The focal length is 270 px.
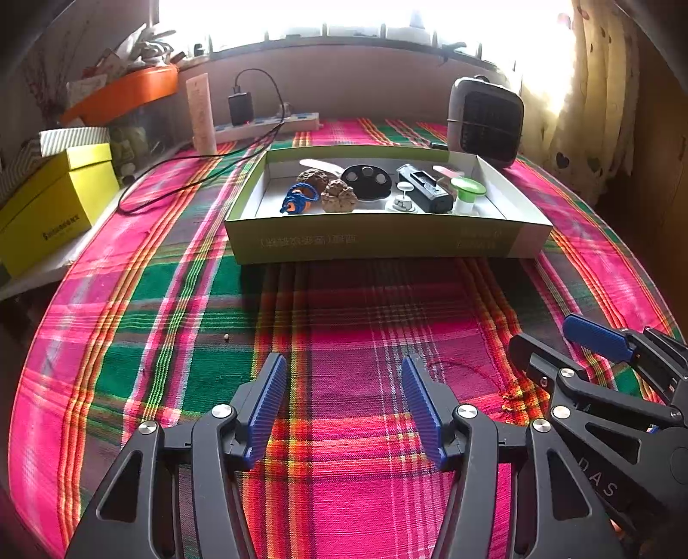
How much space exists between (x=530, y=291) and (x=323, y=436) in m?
0.170

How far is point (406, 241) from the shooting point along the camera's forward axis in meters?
0.163

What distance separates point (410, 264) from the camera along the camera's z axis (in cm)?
17.5

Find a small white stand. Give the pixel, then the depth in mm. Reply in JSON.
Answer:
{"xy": [402, 200], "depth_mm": 191}

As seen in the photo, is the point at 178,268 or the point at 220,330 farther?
the point at 178,268

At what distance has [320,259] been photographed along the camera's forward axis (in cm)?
17.0

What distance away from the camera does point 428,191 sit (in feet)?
0.689

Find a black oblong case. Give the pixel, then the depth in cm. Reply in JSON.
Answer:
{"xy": [424, 187], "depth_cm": 21.4}

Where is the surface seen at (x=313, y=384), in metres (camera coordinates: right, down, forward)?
(-0.014, 0.043, 0.120)

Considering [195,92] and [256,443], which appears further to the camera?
[195,92]

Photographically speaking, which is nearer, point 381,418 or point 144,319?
point 381,418

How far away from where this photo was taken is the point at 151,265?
0.583 feet

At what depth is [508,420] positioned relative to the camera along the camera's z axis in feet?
0.335

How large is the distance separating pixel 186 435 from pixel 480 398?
12.7cm

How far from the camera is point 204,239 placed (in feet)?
0.647

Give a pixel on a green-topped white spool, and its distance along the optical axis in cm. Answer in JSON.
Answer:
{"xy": [467, 191], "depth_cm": 19.2}

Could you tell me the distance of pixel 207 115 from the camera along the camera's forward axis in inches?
11.93

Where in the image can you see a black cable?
(185,188)

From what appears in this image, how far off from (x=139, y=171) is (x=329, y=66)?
48.0cm

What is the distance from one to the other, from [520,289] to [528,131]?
28.99 inches

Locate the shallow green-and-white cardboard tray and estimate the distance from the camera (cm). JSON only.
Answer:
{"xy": [379, 239], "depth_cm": 16.1}

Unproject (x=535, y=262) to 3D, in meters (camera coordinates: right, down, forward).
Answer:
(0.164, -0.026, 0.183)
